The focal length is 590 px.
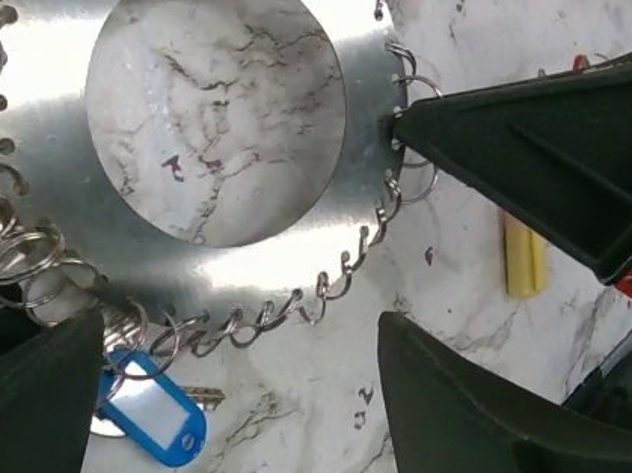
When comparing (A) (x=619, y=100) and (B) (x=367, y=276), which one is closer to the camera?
(A) (x=619, y=100)

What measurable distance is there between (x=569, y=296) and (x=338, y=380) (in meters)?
0.240

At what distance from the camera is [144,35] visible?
7.48 inches

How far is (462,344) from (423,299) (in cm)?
4.4

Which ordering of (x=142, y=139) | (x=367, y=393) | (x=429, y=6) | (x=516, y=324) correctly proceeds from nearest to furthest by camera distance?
(x=142, y=139) < (x=367, y=393) < (x=429, y=6) < (x=516, y=324)

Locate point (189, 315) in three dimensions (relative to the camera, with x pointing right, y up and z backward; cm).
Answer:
(-4.0, -2.5, -18.1)

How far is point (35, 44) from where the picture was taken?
15.2cm

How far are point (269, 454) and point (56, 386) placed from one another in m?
0.128

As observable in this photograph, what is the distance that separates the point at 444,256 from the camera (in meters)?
0.313

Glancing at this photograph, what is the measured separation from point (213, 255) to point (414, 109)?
8.5 cm

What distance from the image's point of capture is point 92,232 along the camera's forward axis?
0.163m

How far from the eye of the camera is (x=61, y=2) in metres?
0.155

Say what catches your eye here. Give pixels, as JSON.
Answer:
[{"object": "split rings", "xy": [5, 250]}]

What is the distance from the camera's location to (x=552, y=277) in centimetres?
40.5

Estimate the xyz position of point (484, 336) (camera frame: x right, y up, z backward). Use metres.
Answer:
(0.095, -0.057, -0.341)

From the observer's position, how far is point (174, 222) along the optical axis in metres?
0.196

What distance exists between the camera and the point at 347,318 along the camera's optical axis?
0.258 m

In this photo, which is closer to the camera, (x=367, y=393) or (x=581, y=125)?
(x=581, y=125)
